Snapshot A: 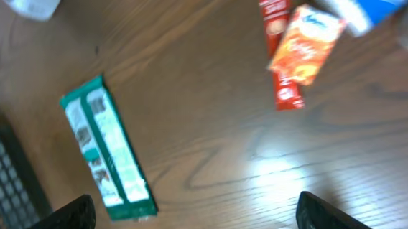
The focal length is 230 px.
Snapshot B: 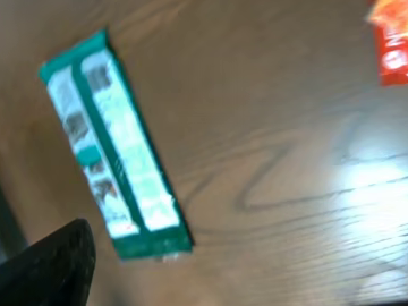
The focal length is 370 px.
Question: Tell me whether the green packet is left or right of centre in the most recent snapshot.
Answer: Left

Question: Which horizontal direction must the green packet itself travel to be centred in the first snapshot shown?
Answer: Right

